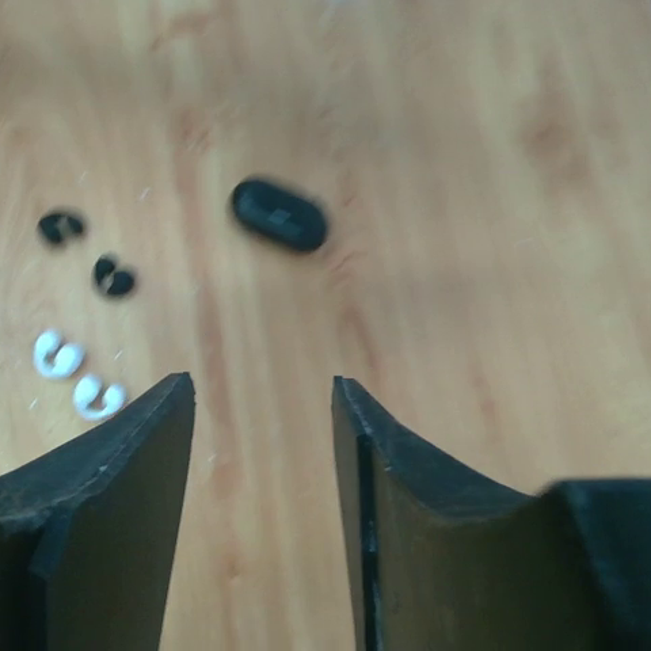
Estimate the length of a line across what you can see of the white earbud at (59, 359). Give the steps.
True size: about 2.9 cm
Edge pixels: (34, 345), (76, 369)
Apparent size = sqrt((76 - 34)^2 + (369 - 345)^2) = 48 px
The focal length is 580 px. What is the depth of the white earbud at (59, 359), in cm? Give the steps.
Depth = focal length * true size / apparent size = 580 * 2.9 / 48 = 35.0 cm
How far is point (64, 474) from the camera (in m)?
0.085
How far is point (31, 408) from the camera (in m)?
0.330
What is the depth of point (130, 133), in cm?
38.6
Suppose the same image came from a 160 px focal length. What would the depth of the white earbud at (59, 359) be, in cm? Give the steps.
Depth = focal length * true size / apparent size = 160 * 2.9 / 48 = 9.7 cm
